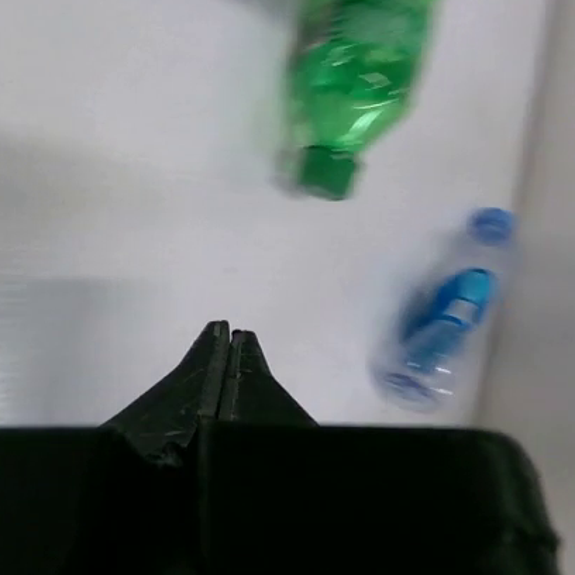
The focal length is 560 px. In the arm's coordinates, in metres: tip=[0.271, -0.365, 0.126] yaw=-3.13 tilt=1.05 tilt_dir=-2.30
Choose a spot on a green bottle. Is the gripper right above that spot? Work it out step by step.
Green bottle: pixel (369, 6)
Where the gripper would land: (33, 287)
Error right in the image: about 0.167 m
Error up in the image: about 0.131 m
Image right, in the arm's axes = (cos(yaw), sin(yaw)) = (cos(-3.13), sin(-3.13)) = (-1.000, -0.012)
Image up, in the arm's axes = (-sin(yaw), cos(yaw)) = (0.012, -1.000)
Move = error right * image right + error up * image up = 0.167 * (-1.000, -0.012) + 0.131 * (0.012, -1.000) = (-0.165, -0.133) m
Target = tip + move = (0.271, -0.365) + (-0.165, -0.133) = (0.106, -0.498) m
Distance to move = sqrt((-0.165)^2 + (-0.133)^2) = 0.212 m
Lined up (within 0.02 m)? 0.212 >= 0.02, so no
